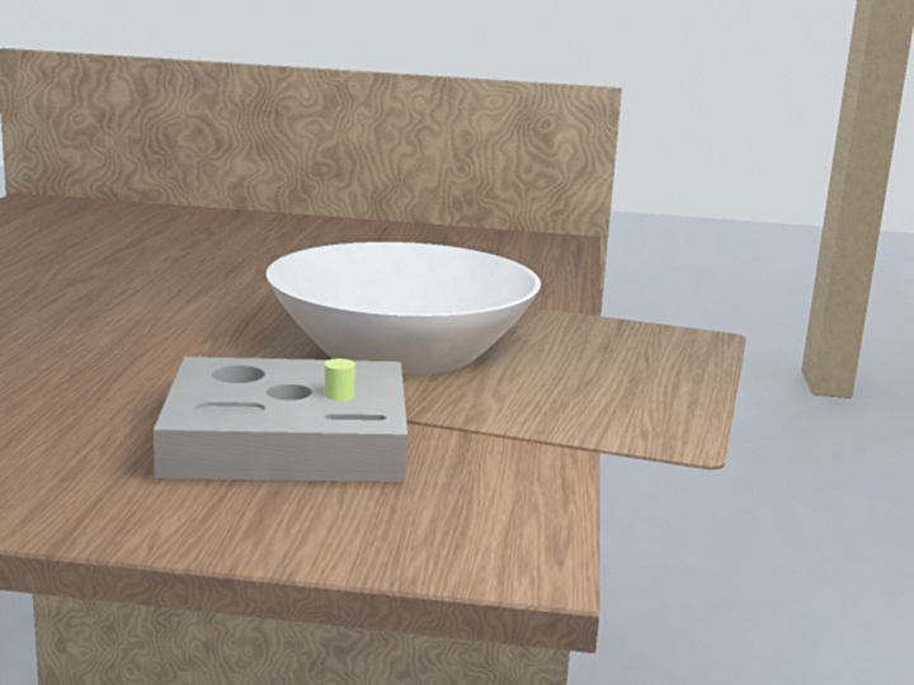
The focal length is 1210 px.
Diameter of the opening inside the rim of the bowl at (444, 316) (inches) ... 9.2
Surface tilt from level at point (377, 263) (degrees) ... 57
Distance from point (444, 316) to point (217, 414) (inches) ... 8.6
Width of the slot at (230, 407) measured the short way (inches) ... 0.8
